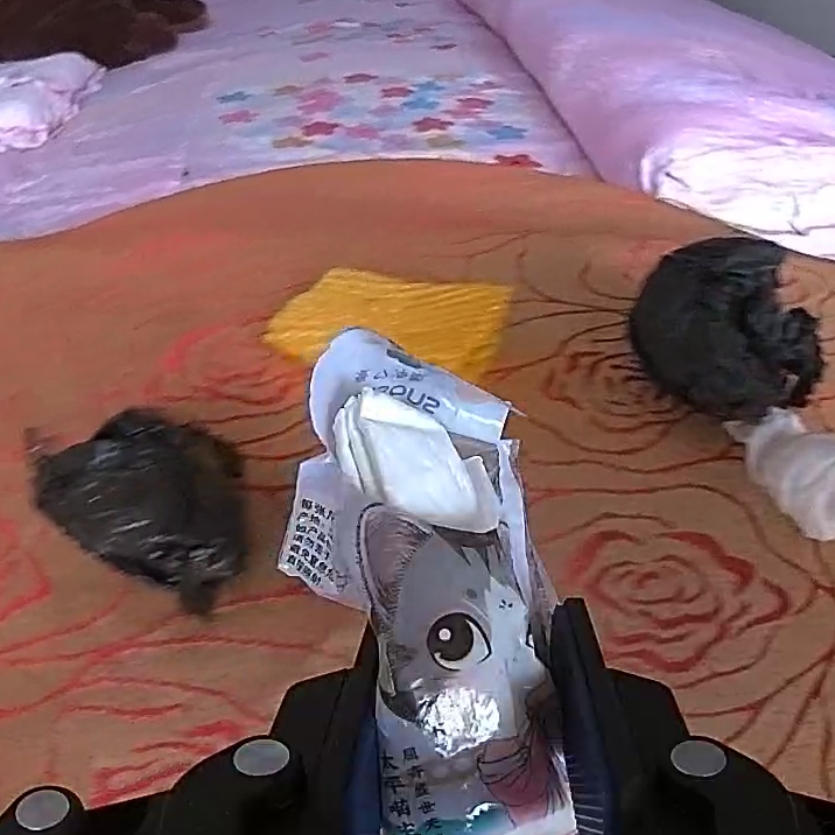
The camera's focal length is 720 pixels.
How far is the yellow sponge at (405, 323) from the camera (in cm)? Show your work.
Real size ~ 8.4 cm
Edges: (281, 309), (502, 334)
Apparent size = sqrt((502 - 281)**2 + (334 - 309)**2) = 222 px
Distance = focal length * real size / apparent size = 720 * 8.4 / 222 = 27.2 cm
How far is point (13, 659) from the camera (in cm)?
16.5
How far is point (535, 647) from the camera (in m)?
0.096
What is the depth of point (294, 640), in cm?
18.5
